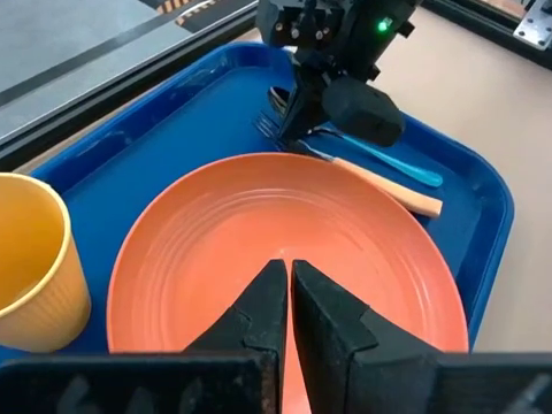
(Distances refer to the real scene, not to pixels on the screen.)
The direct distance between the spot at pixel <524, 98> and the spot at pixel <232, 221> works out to 49.1 cm.
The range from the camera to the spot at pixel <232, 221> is 35.0 cm.
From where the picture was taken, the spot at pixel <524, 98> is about 56.5 cm away.
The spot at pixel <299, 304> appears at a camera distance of 8.8 cm.
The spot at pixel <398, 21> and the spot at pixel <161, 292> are 28.7 cm apart.
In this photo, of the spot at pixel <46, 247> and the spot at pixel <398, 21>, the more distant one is the spot at pixel <398, 21>.
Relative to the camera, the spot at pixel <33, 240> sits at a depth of 23.9 cm.
